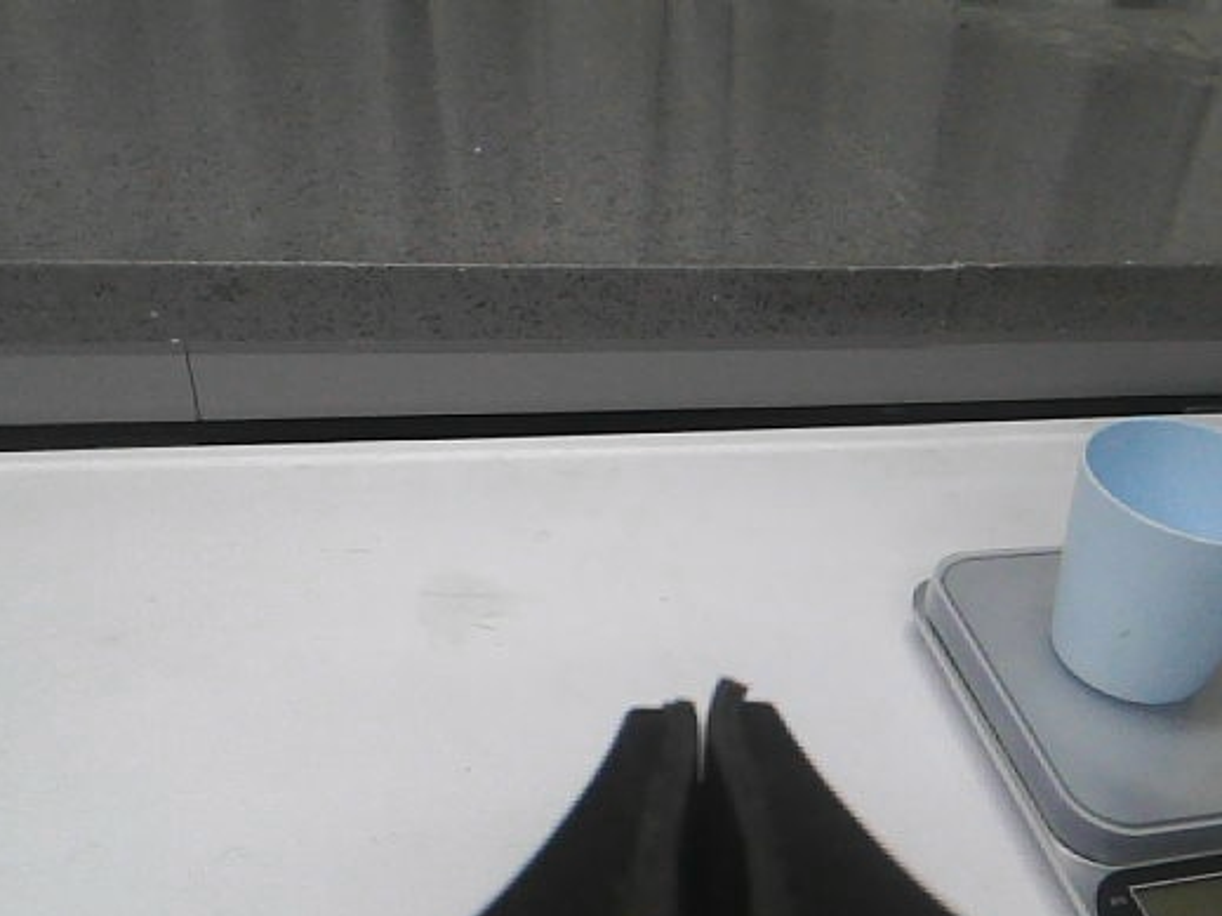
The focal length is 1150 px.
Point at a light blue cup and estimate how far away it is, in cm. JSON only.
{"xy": [1206, 552], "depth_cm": 36.2}
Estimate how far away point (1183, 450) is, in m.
0.411
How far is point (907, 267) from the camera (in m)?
0.574
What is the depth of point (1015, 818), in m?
0.417
